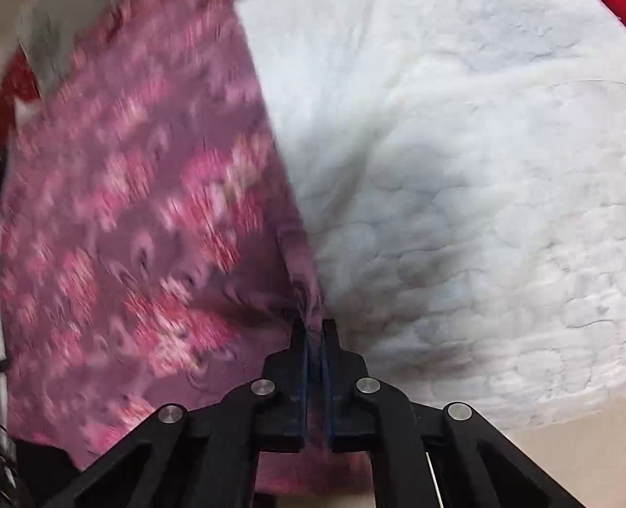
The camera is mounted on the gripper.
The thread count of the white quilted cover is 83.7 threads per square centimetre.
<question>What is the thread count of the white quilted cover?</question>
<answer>83.7 threads per square centimetre</answer>
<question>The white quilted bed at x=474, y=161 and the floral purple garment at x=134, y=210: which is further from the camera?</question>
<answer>The floral purple garment is further.</answer>
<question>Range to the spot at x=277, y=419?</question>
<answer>I'd say 6.8 centimeters.</answer>
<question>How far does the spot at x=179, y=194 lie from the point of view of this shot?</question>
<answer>That's 14.1 centimeters.</answer>
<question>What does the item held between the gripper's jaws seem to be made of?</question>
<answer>Soft fabric</answer>
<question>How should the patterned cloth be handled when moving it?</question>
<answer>Grip it firmly and pull gently</answer>
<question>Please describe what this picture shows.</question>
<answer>A black two-jaw gripper is pinching the edge of a purple cloth with pink flowers, which lies beside and partly over a white quilted surface.</answer>
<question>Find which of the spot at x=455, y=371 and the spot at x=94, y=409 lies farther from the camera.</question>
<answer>It's the spot at x=94, y=409.</answer>
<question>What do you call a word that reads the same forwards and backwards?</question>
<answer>A palindrome</answer>
